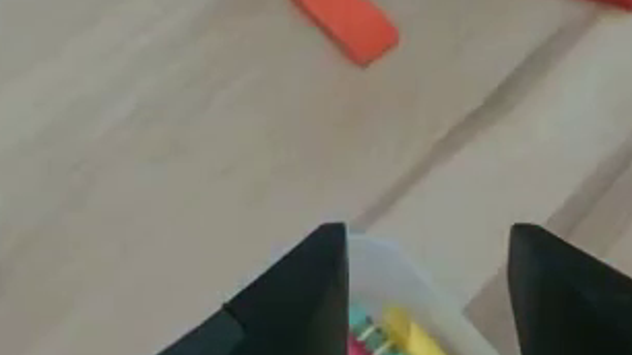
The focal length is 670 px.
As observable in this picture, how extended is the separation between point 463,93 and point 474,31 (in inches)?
1.11

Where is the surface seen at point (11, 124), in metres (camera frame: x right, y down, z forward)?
(-0.118, -0.021, 0.269)

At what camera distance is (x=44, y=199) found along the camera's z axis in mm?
255

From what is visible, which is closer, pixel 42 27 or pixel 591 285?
pixel 591 285

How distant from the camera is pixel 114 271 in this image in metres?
0.241

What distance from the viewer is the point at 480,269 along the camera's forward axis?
0.732 feet

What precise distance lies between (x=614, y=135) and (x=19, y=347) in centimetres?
21.9

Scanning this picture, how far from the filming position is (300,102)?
256 millimetres

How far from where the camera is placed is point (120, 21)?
280mm

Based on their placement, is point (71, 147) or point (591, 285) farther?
point (71, 147)

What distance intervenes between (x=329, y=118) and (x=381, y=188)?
0.034 metres

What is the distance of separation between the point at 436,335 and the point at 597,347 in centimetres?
14.8

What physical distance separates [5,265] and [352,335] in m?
0.128

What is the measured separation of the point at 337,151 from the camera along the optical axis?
24.6 cm

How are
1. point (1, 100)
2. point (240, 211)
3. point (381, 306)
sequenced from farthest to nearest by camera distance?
point (1, 100) → point (240, 211) → point (381, 306)

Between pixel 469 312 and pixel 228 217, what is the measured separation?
0.295ft

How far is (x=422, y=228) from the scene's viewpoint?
23.1cm

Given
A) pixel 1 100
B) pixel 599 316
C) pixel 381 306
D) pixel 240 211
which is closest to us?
pixel 599 316

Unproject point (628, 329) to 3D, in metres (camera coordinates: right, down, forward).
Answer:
(0.033, 0.016, 0.068)

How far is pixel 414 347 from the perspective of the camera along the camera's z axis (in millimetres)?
204

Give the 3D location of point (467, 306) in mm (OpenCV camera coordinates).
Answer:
(50, 42, 219)

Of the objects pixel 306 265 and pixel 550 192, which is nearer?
pixel 306 265

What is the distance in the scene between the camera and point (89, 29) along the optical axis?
281 mm
